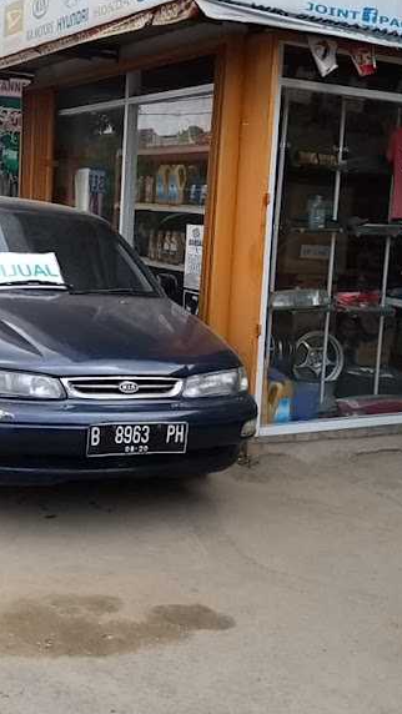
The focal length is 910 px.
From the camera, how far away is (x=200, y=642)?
348 centimetres

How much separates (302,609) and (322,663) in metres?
0.43

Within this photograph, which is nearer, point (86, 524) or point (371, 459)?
point (86, 524)

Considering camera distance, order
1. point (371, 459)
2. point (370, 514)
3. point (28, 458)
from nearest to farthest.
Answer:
point (28, 458), point (370, 514), point (371, 459)

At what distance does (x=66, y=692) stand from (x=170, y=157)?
200 inches

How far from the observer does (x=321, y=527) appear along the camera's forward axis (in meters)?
4.79

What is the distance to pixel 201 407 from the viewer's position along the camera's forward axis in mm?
4421

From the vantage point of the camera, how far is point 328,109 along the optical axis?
20.8ft

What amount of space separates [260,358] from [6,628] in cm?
286

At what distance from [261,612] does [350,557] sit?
81cm

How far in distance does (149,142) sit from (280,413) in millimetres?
2785

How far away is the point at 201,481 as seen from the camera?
5275 mm

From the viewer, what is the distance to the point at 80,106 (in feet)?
29.2

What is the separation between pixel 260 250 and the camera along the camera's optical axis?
18.8 ft

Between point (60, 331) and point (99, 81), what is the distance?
4528 millimetres

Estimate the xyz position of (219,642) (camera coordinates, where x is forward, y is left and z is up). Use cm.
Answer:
(349, -6, -105)

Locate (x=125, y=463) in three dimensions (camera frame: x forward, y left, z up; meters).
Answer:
(4.27, 0.35, -0.49)

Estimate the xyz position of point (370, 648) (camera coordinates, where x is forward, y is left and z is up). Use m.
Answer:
(3.56, -0.63, -1.09)

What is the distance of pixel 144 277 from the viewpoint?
18.5 ft

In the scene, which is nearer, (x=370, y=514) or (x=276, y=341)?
(x=370, y=514)

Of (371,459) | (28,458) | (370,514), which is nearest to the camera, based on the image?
(28,458)

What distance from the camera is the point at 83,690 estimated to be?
3.06 m

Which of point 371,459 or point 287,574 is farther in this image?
point 371,459
